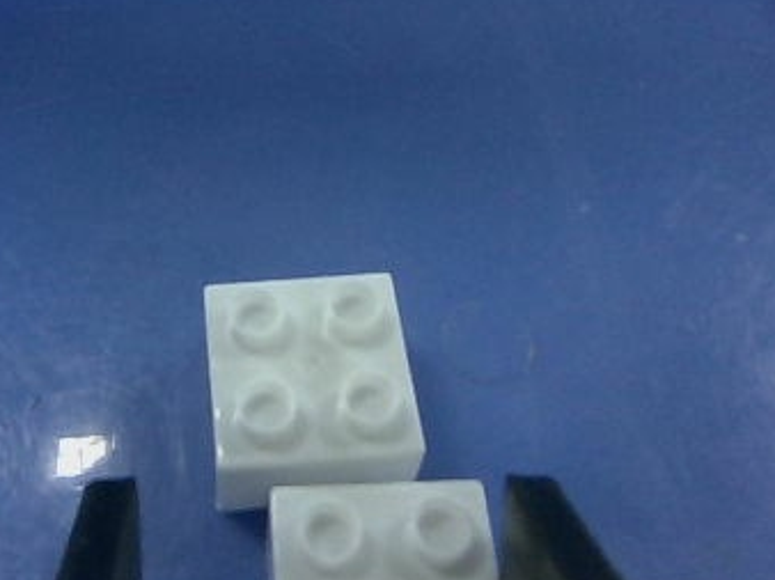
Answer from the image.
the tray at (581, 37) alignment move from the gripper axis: right 6.4 centimetres, then up 7.7 centimetres
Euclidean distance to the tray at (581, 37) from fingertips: 13.1 centimetres
